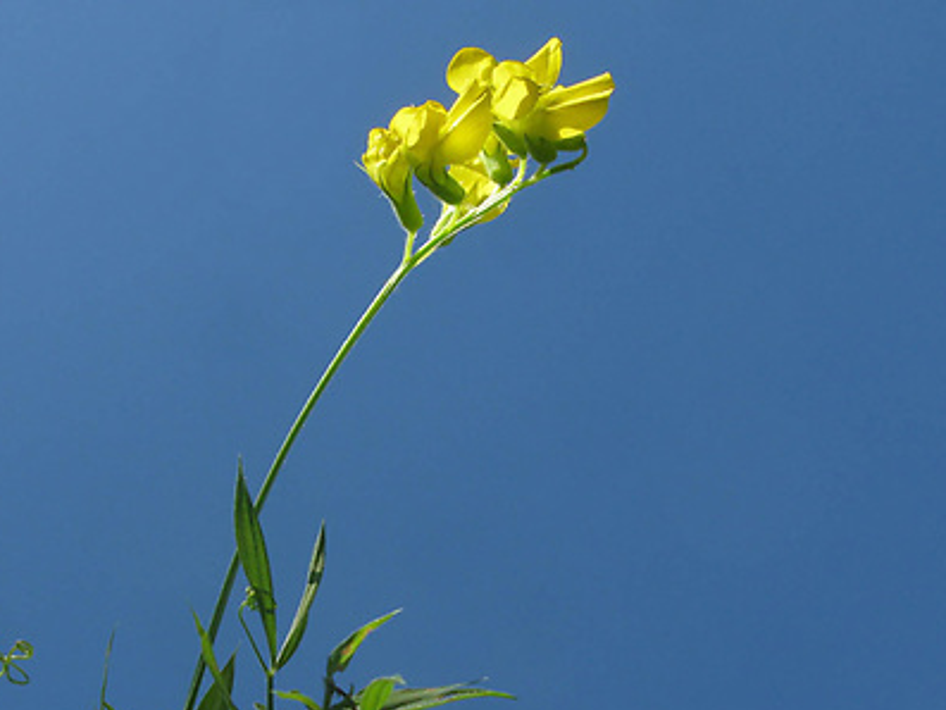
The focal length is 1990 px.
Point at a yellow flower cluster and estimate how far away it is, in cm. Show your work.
Location: (482, 129)
Edges: (375, 179), (608, 75)
Apparent size = sqrt((608 - 375)**2 + (179 - 75)**2) = 255 px
Actual size ~ 3.3 cm
Distance = focal length * actual size / apparent size = 1990 * 3.3 / 255 = 25.8 cm
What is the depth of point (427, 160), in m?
0.26
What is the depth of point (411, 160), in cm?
25.8
